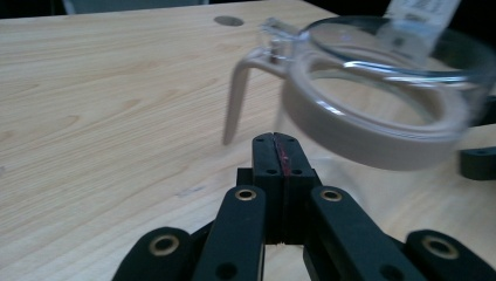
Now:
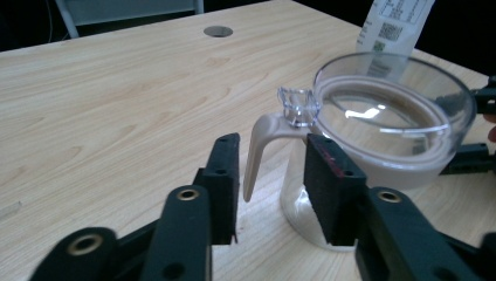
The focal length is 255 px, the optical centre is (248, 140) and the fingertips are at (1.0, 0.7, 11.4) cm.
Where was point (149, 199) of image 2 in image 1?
[151, 174]
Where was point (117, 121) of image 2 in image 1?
[120, 94]
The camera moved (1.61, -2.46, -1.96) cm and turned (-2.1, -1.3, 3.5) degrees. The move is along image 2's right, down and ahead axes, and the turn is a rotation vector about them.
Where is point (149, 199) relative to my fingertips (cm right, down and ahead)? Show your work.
In image 1: (151, 174)
Lens distortion: small
Without the rotation = (151, 174) rotated by (2.1, 1.3, -3.5) degrees = (160, 170)
Disparity in y = 170 - 199 = -29 px
Pixels from centre = 170 - 140 = 30 px
Depth = (focal length * move down - pixels from centre * move ahead) / disparity = (255 * (-2.46) - 30 * (-1.96)) / (-29) = (-627.3 - (-58.8)) / (-29) = -568.5 / (-29) = 19.6 cm
Right of the camera = (x - centre x) * depth / focal length = (149 - 248) * 19.6 / 255 = -7.6 cm
Down from the camera = (y - centre y) * depth / focal length = (199 - 140) * 19.6 / 255 = 4.5 cm
Offset = (right, down, depth) - fingertips = (-7.6, 4.5, 19.6) - (1.0, 0.7, 11.4) = (-8.6, 3.8, 8.2) cm
Between the fingers? no
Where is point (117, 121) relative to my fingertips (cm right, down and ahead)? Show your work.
In image 1: (120, 94)
Lens distortion: small
Without the rotation = (120, 94) rotated by (2.1, 1.3, -3.5) degrees = (124, 93)
Disparity in y = 93 - 121 = -28 px
Pixels from centre = 93 - 140 = -47 px
Depth = (focal length * move down - pixels from centre * move ahead) / disparity = (255 * (-2.46) - (-47) * (-1.96)) / (-28) = (-627.3 - 92.12) / (-28) = -719.42 / (-28) = 25.7 cm
Right of the camera = (x - centre x) * depth / focal length = (117 - 248) * 25.7 / 255 = -13.2 cm
Down from the camera = (y - centre y) * depth / focal length = (121 - 140) * 25.7 / 255 = -1.9 cm
Offset = (right, down, depth) - fingertips = (-13.2, -1.9, 25.7) - (1.0, 0.7, 11.4) = (-14.2, -2.6, 14.3) cm
Between the fingers? no
